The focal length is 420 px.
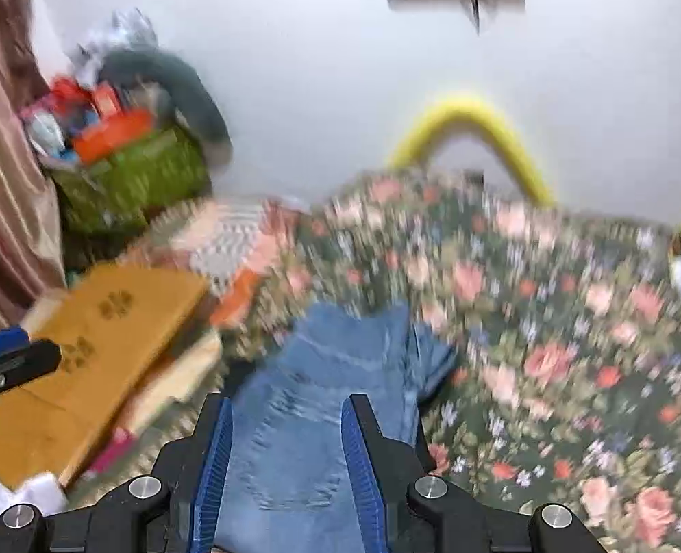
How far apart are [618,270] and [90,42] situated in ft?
5.783

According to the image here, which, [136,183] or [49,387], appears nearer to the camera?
[49,387]

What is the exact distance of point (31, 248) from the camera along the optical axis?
1279 millimetres

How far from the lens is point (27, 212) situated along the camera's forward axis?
4.146 ft

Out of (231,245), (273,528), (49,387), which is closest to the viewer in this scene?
(273,528)

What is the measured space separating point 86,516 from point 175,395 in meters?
0.487

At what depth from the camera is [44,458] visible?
0.453 metres

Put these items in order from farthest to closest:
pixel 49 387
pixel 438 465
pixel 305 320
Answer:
pixel 49 387, pixel 305 320, pixel 438 465

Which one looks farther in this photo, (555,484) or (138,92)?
(138,92)

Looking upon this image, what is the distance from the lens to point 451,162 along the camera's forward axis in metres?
1.352

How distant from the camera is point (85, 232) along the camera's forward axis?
4.841 feet

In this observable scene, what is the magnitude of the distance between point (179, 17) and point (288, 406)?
4.877ft

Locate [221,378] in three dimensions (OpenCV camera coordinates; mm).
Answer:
(-157, 136, 537)

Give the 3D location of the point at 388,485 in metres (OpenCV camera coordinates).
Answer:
(0.011, 0.043, 0.079)

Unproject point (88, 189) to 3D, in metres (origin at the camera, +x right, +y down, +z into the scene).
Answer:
(-0.891, -0.332, 1.304)

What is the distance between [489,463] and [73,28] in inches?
82.79

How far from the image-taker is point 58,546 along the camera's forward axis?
0.175 feet

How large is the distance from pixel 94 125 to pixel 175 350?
968 millimetres

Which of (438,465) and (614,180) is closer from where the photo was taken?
(438,465)

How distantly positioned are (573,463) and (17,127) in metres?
1.871

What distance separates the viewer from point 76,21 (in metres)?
1.345

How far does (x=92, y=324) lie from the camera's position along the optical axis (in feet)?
2.217

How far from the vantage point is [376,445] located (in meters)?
0.092
